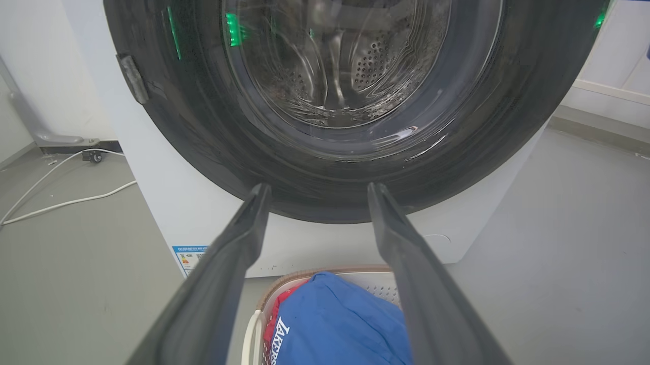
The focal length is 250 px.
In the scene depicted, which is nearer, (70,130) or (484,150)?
(484,150)

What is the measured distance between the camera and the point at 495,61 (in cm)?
28.1

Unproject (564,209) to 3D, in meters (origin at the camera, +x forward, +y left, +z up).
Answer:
(0.780, -0.797, -0.110)

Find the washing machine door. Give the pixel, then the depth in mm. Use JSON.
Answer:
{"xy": [203, 127], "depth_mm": 283}

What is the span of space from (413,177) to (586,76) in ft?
5.409

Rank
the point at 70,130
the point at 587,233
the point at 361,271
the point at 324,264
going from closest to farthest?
the point at 361,271 < the point at 324,264 < the point at 587,233 < the point at 70,130

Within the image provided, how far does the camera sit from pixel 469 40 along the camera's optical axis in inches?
11.93

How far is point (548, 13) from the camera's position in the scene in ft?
0.791

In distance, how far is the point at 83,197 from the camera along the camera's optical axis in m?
0.746

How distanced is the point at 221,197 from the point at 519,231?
805mm

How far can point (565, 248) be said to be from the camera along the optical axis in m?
0.656

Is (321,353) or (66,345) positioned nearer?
(321,353)

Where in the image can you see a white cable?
[66, 203]

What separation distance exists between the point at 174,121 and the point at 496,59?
0.370 m

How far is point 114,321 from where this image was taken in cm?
47.0

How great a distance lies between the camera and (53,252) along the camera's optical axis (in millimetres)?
584

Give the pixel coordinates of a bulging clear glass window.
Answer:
(334,66)

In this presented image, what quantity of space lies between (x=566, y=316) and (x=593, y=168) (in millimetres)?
832

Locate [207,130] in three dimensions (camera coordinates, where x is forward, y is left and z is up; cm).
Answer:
(28.6, 13.2, 5.3)

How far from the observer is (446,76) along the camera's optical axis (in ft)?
1.121
